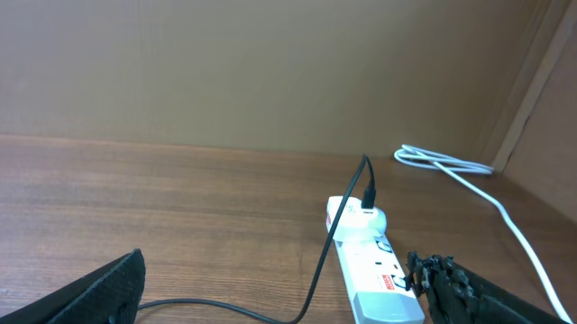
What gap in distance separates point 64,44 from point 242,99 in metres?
0.334

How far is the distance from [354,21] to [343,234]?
39.8 centimetres

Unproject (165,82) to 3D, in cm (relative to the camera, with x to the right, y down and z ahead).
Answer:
(-23.4, -15.3, 56.5)

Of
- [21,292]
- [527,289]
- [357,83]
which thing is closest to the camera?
[21,292]

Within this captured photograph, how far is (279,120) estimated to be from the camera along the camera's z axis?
0.610m

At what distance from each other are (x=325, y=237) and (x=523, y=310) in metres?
0.344

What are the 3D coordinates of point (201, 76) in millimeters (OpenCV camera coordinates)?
(-163, -165, 564)

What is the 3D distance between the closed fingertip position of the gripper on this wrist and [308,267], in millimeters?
265

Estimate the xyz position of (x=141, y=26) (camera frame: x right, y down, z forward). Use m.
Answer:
(-0.259, -0.243, 0.522)

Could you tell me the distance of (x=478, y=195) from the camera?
1.773 feet

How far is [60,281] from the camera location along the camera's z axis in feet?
0.959

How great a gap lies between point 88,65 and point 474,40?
0.738m

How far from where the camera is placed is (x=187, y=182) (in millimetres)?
486

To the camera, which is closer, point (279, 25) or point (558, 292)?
point (558, 292)

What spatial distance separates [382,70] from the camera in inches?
22.74

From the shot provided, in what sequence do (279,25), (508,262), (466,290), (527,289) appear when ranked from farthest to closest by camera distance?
1. (279,25)
2. (508,262)
3. (527,289)
4. (466,290)

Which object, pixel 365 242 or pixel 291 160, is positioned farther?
pixel 291 160

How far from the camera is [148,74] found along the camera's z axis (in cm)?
55.7

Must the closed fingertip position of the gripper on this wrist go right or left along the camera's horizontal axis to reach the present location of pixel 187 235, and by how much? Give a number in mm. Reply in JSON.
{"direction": "left", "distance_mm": 125}

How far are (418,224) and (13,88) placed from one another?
76.8 cm

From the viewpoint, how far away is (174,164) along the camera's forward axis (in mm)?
537

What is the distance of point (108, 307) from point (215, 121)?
0.549m

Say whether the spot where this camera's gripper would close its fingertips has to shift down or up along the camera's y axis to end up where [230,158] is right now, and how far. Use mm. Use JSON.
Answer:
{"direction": "up", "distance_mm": 39}

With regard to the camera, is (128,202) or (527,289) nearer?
(527,289)

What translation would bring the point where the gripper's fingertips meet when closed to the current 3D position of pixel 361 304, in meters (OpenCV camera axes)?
(0.070, 0.099, 0.175)

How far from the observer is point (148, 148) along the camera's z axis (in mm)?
590

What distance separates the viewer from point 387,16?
0.536 metres
